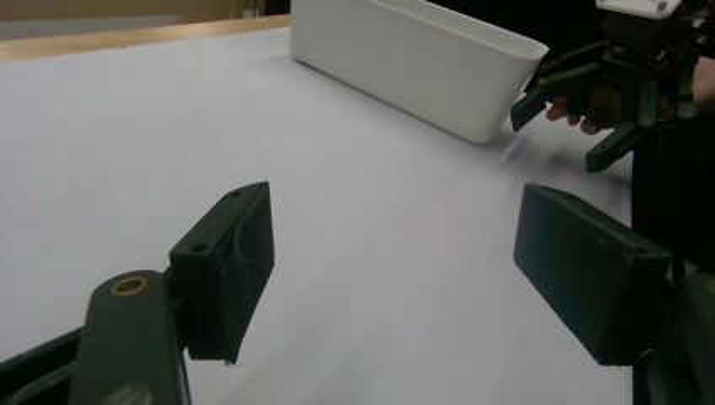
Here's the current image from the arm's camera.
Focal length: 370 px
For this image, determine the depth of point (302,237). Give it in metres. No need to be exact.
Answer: Approximately 0.22 m
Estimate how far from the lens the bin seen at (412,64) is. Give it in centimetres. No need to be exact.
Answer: Approximately 36 cm
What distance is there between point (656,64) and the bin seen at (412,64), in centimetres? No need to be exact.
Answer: Approximately 20 cm
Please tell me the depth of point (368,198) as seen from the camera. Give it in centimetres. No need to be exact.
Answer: Approximately 27 cm
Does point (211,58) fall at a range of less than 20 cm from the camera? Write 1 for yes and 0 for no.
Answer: 0
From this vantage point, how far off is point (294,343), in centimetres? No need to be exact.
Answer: Approximately 17 cm
